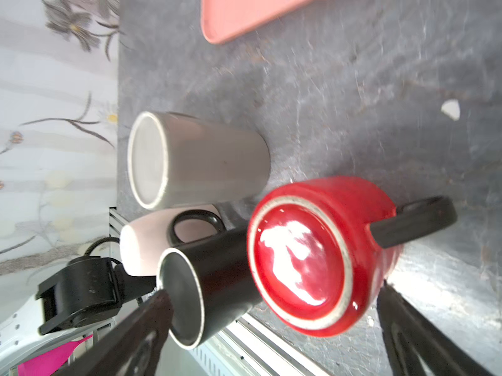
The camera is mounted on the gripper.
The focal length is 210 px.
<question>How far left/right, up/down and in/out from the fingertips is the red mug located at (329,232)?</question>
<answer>right 0.028 m / up 0.020 m / forward 0.019 m</answer>
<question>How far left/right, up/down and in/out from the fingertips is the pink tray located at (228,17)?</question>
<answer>left 0.053 m / up 0.140 m / forward 0.267 m</answer>
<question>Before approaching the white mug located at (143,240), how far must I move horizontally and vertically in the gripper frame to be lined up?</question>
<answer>left 0.137 m / down 0.068 m</answer>
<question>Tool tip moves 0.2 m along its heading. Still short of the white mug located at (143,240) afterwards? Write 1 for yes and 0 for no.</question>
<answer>0</answer>
